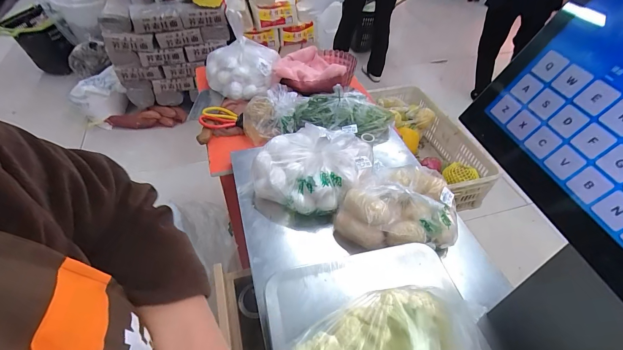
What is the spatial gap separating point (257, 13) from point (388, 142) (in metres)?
1.593

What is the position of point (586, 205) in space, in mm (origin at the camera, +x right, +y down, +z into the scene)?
(208, 23, 239)

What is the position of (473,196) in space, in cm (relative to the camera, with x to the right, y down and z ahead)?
(60.8, 8.2, 119.0)

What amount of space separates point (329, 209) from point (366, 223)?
0.085m

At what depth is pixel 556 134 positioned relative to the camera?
10.45 inches

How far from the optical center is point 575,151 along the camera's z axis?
9.92 inches

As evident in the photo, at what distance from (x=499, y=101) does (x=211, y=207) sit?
947 millimetres

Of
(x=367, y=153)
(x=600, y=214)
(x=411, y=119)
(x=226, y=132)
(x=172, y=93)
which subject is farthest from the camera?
(x=172, y=93)

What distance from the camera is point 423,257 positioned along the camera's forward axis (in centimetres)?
55.0

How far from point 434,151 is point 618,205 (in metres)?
1.303

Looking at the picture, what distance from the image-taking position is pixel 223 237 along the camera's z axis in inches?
41.02

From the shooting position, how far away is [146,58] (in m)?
1.995

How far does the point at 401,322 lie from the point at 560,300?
227 mm

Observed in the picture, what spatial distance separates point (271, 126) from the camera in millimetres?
900

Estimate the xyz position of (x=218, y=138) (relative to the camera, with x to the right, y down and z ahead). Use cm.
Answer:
(-26.6, -10.4, 91.1)

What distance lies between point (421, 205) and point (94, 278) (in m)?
0.538

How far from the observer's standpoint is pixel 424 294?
354 millimetres

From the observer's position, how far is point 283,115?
0.889m

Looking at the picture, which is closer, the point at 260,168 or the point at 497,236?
the point at 260,168

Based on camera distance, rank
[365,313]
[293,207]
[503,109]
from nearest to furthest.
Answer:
[503,109]
[365,313]
[293,207]

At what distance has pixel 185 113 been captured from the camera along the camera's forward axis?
2329 mm

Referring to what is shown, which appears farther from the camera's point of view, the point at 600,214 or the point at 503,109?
the point at 503,109

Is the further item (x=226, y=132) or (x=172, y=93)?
(x=172, y=93)
